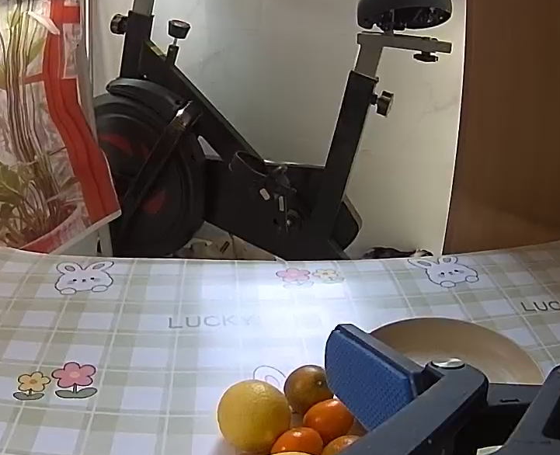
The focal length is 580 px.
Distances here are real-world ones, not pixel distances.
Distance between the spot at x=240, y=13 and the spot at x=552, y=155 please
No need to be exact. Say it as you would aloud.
one hundred centimetres
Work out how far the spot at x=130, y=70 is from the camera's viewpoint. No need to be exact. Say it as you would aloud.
one hundred thirty-eight centimetres
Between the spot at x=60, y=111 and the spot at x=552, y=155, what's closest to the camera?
the spot at x=552, y=155
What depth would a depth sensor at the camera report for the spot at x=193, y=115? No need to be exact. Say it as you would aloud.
one hundred thirty-five centimetres
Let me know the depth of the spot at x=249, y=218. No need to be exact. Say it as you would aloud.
one hundred forty-three centimetres
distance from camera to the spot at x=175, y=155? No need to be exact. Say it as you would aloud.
one hundred thirty-nine centimetres
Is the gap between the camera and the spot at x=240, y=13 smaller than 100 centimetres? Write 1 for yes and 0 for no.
0
